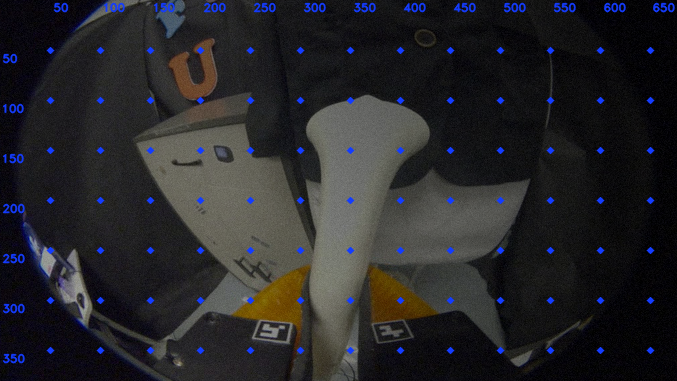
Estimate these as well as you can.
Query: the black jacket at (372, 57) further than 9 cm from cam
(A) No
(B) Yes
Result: B
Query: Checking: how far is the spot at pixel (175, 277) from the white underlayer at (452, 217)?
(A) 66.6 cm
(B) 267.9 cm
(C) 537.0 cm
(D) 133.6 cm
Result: D
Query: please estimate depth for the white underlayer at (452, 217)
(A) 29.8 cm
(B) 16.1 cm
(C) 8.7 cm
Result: A
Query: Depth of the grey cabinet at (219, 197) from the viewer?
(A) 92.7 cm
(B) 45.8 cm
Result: B
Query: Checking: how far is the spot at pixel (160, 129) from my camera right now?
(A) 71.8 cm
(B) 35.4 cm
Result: B
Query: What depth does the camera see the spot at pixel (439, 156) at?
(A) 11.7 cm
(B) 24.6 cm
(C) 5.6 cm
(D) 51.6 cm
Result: B
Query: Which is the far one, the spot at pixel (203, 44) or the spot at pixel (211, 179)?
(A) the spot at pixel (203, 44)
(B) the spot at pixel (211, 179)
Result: A
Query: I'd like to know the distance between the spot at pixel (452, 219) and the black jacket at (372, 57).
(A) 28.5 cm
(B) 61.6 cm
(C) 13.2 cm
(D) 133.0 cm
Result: A
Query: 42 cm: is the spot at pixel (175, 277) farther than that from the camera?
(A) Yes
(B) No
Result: A
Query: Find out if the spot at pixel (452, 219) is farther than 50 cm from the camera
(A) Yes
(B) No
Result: B
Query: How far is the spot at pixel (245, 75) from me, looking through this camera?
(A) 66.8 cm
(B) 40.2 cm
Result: A
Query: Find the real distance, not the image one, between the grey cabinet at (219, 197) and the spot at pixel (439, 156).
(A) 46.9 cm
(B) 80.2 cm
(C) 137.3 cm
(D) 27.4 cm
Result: A
